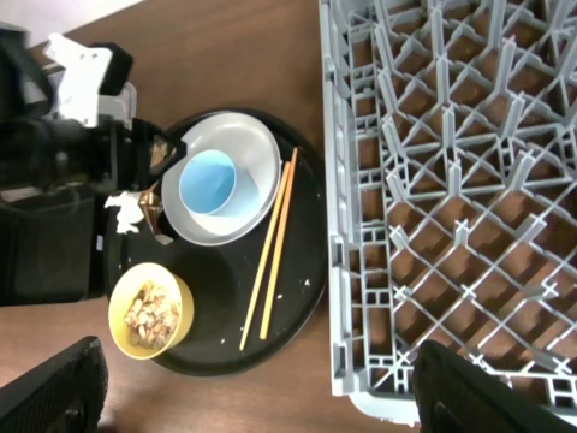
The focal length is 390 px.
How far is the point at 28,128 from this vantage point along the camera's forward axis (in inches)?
11.01

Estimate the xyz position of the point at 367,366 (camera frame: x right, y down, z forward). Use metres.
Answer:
(0.079, 0.153, 0.406)

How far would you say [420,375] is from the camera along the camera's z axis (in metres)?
0.095

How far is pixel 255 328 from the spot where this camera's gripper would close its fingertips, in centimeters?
39.5

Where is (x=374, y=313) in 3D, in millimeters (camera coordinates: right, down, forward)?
(90, 103, 424)

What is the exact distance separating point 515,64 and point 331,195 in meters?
0.242

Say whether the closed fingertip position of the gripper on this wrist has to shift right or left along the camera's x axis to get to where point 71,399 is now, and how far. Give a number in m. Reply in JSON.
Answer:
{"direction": "left", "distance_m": 0.035}

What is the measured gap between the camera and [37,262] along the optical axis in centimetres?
64.8

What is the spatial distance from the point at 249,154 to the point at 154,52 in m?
0.302

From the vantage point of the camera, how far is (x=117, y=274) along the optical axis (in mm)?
571

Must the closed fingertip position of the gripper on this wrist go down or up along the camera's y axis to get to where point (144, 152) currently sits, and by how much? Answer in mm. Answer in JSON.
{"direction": "up", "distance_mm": 93}

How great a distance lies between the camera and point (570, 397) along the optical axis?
34.1cm

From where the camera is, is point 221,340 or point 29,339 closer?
point 221,340

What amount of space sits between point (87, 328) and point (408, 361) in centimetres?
46.7

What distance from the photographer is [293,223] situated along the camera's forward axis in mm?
488

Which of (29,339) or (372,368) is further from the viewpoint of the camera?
(29,339)

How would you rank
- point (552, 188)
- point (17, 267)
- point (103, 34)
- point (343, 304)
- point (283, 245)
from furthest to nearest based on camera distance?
point (103, 34)
point (17, 267)
point (283, 245)
point (552, 188)
point (343, 304)

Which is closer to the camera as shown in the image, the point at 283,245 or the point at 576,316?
the point at 576,316

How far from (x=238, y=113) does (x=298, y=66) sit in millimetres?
107

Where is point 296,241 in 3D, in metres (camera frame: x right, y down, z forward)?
(0.009, 0.030, 0.481)

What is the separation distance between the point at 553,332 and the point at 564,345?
12 millimetres

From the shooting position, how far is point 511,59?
0.379 meters

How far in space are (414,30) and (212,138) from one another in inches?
11.59

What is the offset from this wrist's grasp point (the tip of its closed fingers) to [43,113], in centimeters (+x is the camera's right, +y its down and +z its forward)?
(-18.5, -11.6, 19.6)

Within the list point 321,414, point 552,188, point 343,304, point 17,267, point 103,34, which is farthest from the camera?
point 103,34

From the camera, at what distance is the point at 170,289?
517 millimetres

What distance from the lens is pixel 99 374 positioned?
89 millimetres
